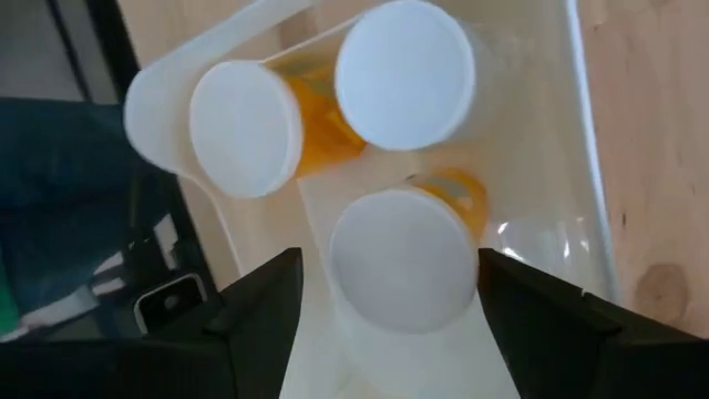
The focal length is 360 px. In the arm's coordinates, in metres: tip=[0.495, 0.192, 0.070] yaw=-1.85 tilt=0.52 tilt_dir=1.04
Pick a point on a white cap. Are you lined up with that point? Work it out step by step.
White cap: at (245, 112)
Where the gripper would land: (394, 261)
Offset right in the image ≈ -0.051 m
Offset up in the image ≈ 0.045 m
Image right, in the arm's axes = (cos(yaw), sin(yaw)) = (cos(-1.85), sin(-1.85)) = (-0.276, -0.961)
Image up, in the arm's axes = (-sin(yaw), cos(yaw)) = (0.961, -0.276)
Move = offset right × image right + offset up × image up = -0.051 × (-0.276, -0.961) + 0.045 × (0.961, -0.276) = (0.057, 0.037) m
Target = tip + move = (0.495, 0.192) + (0.057, 0.037) = (0.552, 0.229) m
Length of the move = √(0.057² + 0.037²) = 0.068 m
Lined up (within 0.02 m)? 0.068 ≥ 0.02, so no
